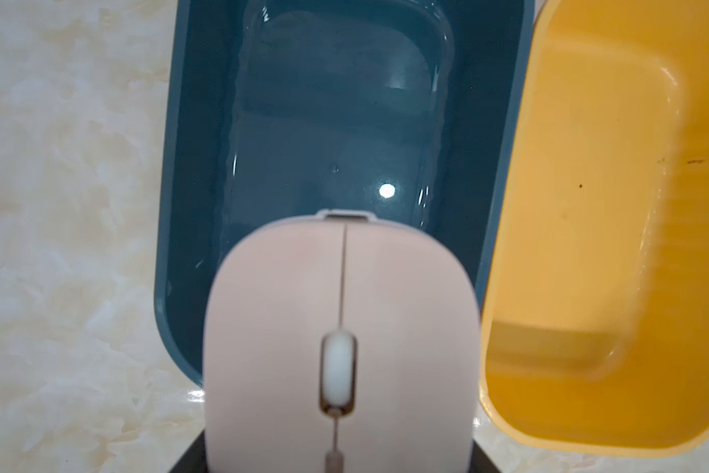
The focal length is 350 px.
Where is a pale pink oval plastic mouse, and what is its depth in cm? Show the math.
Location: (321, 273)
Opposite edges: (204, 386), (477, 386)
Apparent size = 477 − 204 = 273 px
Physical size ≈ 5.3 cm
Depth = focal length × physical size ÷ apparent size = 350 × 5.3 ÷ 273 = 6.8 cm
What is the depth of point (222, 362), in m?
0.068
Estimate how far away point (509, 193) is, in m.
0.174
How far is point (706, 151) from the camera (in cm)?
22.4
